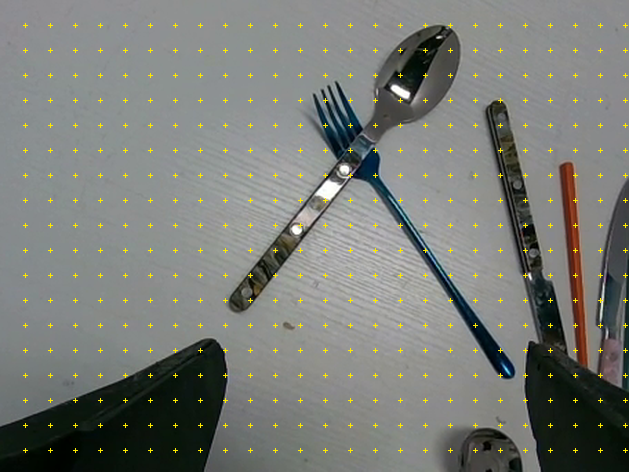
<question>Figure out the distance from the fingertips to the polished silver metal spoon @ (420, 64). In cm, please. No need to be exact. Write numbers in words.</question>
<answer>Twenty-four centimetres</answer>
